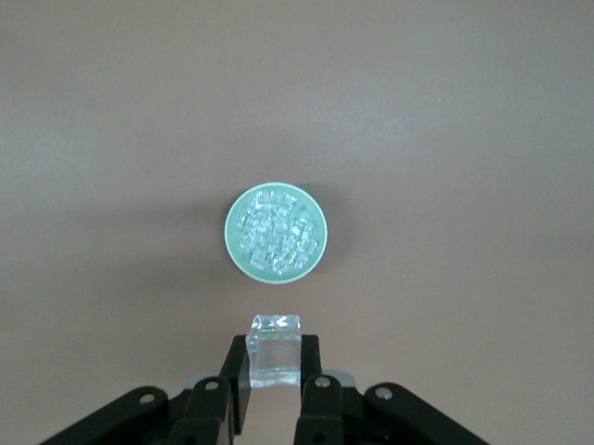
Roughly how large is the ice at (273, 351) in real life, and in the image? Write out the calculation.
Physical span ~ 3.1 cm
Opposite edges: (273, 315), (273, 385)
Span in pixels = 385 - 315 = 70 px
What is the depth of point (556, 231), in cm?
51.6
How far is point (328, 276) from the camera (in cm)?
53.3
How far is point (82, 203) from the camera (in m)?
0.519
